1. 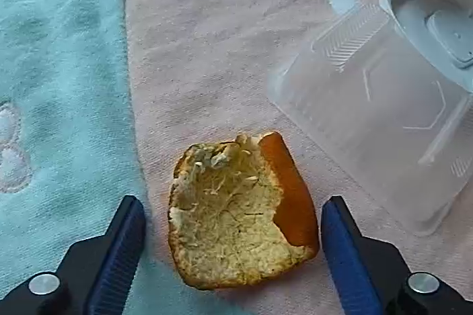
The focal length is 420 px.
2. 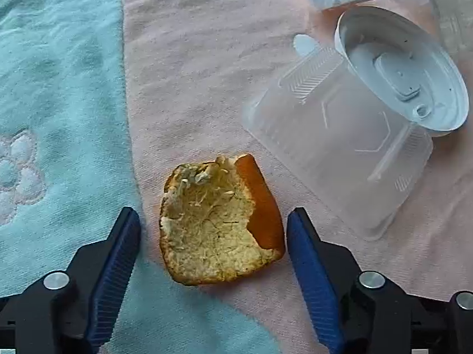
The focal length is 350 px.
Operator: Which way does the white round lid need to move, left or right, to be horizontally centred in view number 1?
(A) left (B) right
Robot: (A)
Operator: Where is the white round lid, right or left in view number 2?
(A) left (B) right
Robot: (B)
